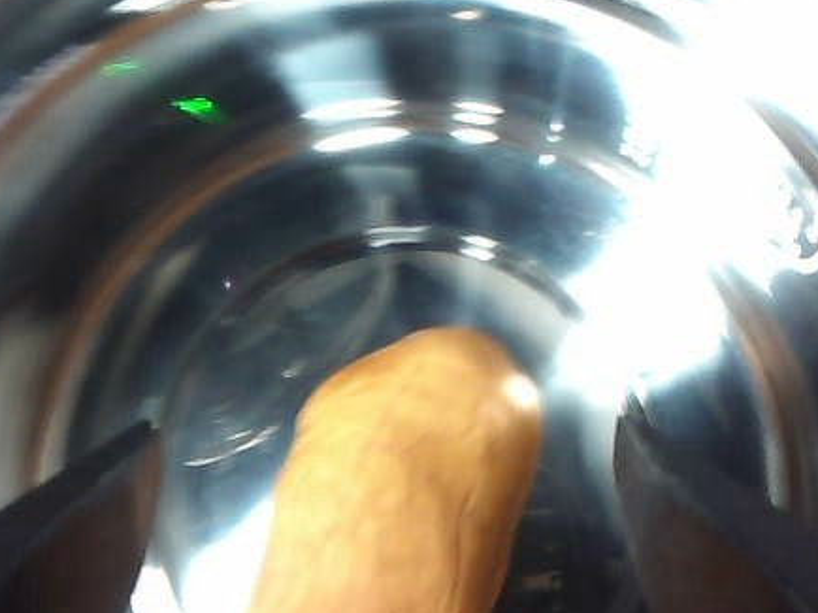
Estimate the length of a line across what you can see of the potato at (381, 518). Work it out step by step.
Physical size ~ 4.8 cm
Endpoints: (276, 492), (509, 550)
Apparent size = sqrt((509 - 276)**2 + (550 - 492)**2) = 240 px
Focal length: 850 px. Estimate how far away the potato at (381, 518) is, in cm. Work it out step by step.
Depth = focal length * physical size / apparent size = 850 * 4.8 / 240 = 17.0 cm
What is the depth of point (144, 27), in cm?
18.5
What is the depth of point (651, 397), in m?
0.215
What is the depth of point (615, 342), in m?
0.219
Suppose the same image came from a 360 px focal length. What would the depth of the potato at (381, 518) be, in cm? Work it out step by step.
Depth = focal length * physical size / apparent size = 360 * 4.8 / 240 = 7.2 cm
